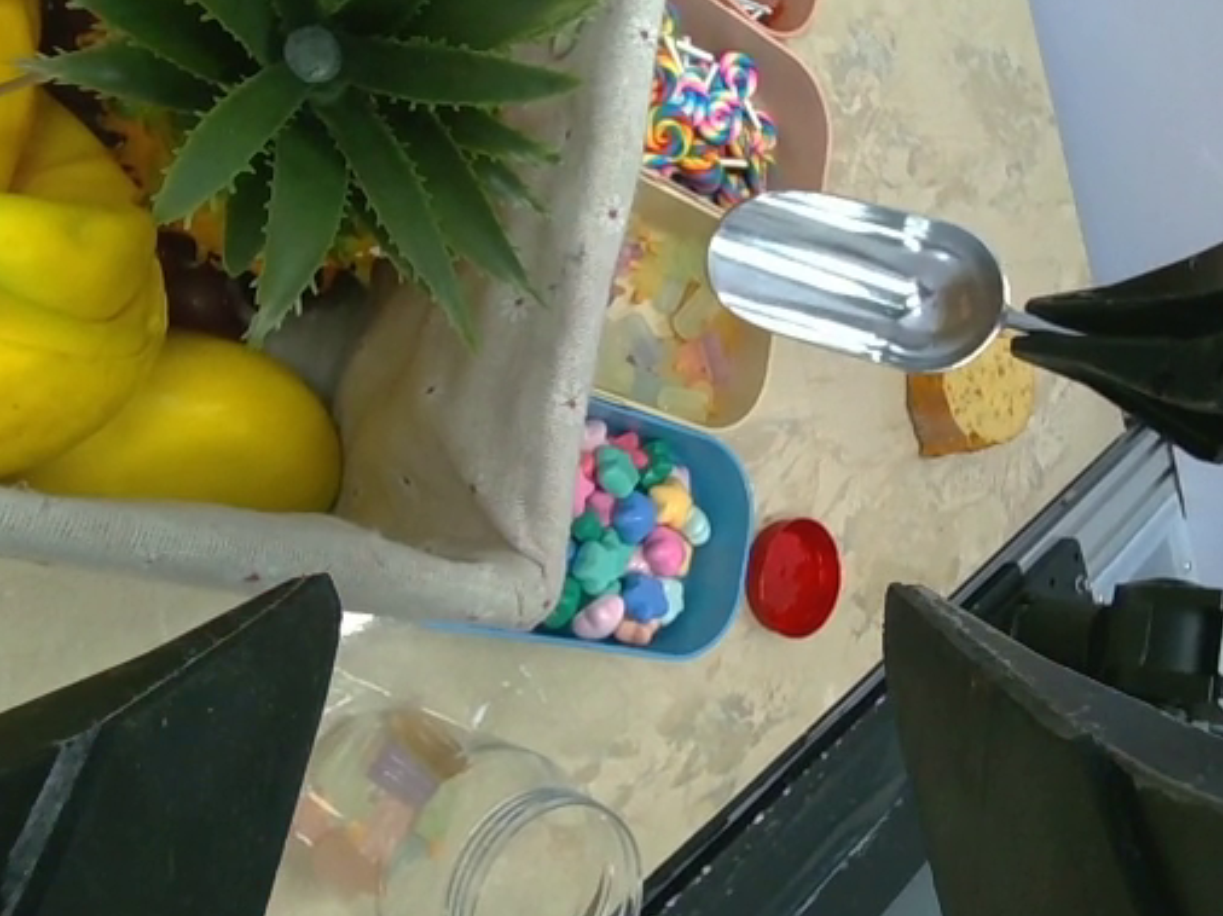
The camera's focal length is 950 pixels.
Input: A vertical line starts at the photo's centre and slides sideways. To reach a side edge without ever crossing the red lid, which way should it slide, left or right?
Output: left
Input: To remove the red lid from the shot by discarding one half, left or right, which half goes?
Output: right
